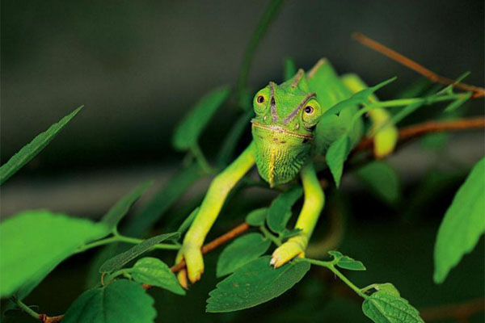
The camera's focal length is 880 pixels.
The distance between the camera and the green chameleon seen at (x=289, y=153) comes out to 35 cm.
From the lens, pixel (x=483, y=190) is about 26 cm away.
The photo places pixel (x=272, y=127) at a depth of 34 cm.
